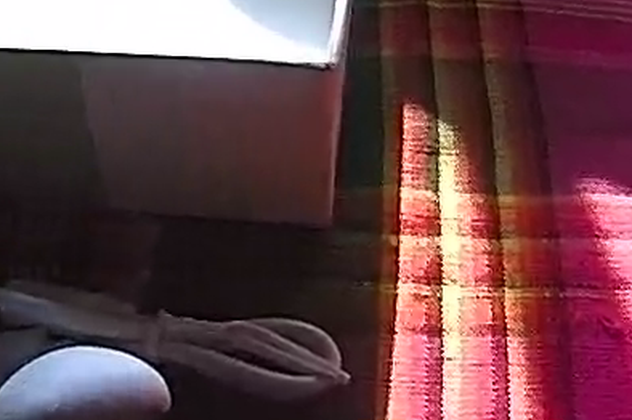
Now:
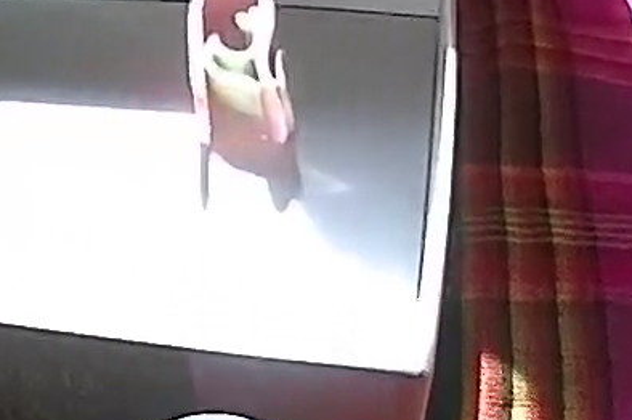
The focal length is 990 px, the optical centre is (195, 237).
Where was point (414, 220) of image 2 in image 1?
out of view
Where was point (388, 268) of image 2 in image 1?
[303, 29]
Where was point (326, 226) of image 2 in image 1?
out of view
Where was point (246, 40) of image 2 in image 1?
out of view
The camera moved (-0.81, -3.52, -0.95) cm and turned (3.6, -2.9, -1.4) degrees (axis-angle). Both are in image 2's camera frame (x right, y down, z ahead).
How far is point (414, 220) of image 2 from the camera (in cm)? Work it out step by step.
Match in image 1: out of view, so can't triangulate
Estimated depth ~ 21.2 cm
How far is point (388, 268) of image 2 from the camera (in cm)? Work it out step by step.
Match in image 1: (303, 29)
Lens distortion: small
With the camera's turn undone = (303, 29) rotated by (-3.6, 2.9, 1.4) degrees = (357, 95)
Parallax in y = 95 - 268 = -173 px
Pixels from centre = 95 - 237 = -142 px
Depth = (focal length * move down - pixels from centre * move ahead) / parallax = (990 * (-3.52) - (-142) * (-0.95)) / (-173) = (-3484.8 - 134.9) / (-173) = -3619.7 / (-173) = 20.9 cm
